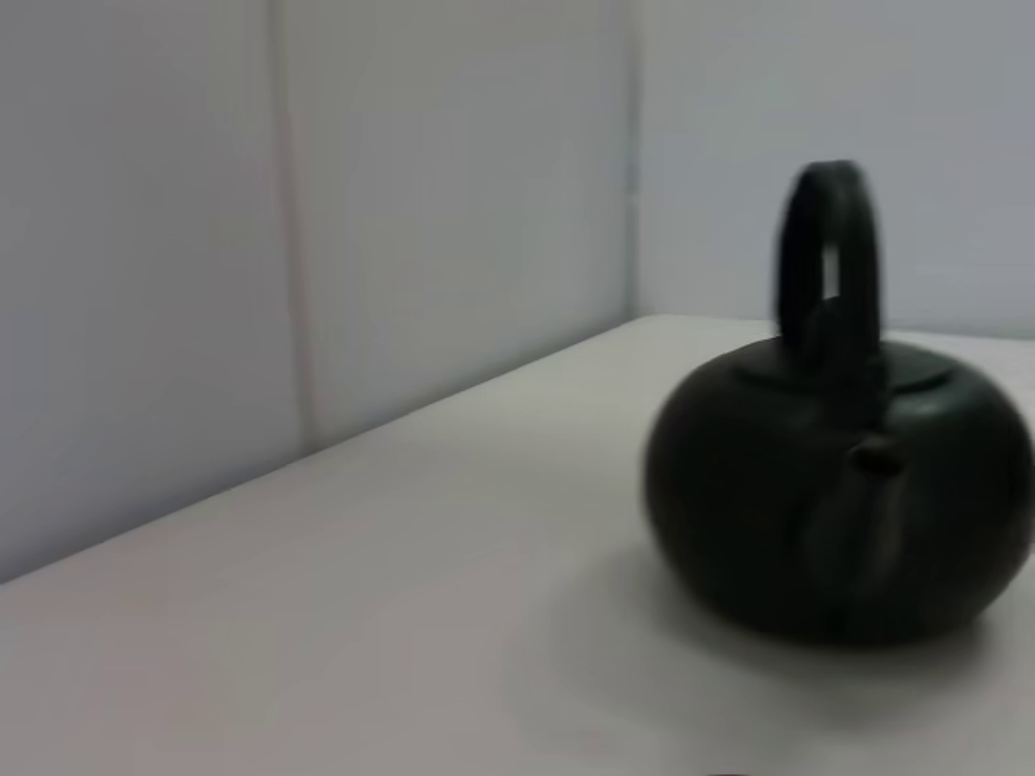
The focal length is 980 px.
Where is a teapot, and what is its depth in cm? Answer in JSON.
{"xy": [841, 485], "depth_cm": 26.1}
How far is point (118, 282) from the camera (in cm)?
44.2
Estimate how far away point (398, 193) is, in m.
0.59
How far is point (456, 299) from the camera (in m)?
0.66
